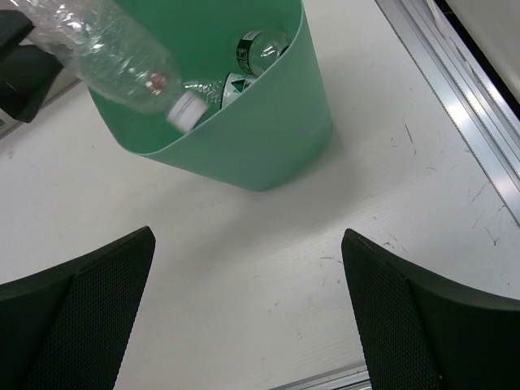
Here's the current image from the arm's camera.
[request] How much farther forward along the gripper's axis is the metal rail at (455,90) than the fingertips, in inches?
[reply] Approximately 12.2 in.
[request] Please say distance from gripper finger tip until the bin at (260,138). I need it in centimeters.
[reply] 19.5 cm away.
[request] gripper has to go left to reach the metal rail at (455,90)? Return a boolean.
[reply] false
